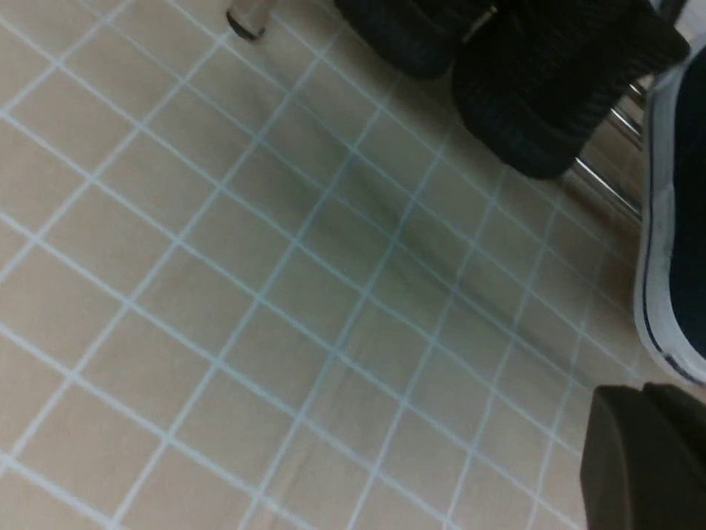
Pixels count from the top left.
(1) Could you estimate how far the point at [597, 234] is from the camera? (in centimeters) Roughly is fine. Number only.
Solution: 50
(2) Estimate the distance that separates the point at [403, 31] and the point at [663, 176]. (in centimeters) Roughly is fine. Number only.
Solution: 19
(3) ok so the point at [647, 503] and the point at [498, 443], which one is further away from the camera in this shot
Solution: point at [498, 443]
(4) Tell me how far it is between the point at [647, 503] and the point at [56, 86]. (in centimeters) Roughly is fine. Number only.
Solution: 34
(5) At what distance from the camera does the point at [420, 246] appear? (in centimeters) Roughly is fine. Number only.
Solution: 41
